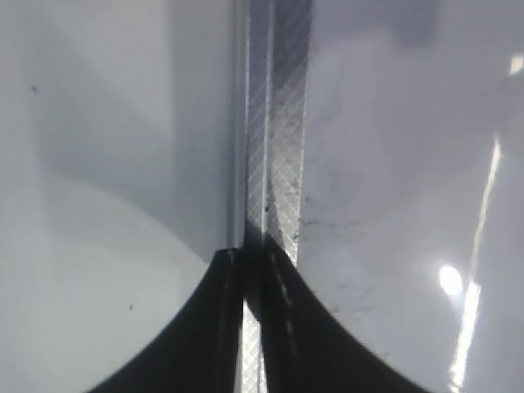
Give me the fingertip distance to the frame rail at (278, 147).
4.2 centimetres.
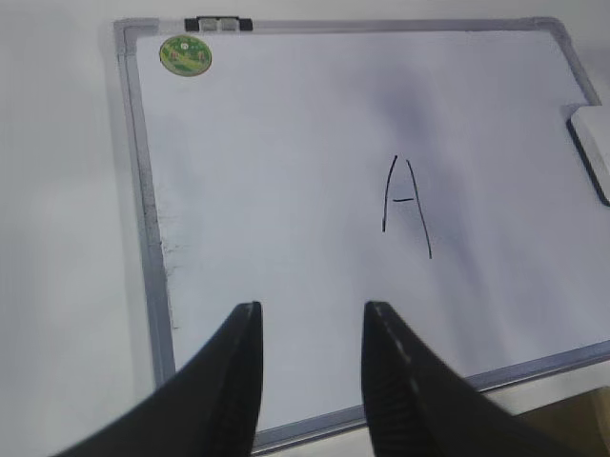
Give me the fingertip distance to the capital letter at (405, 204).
40.7 centimetres.
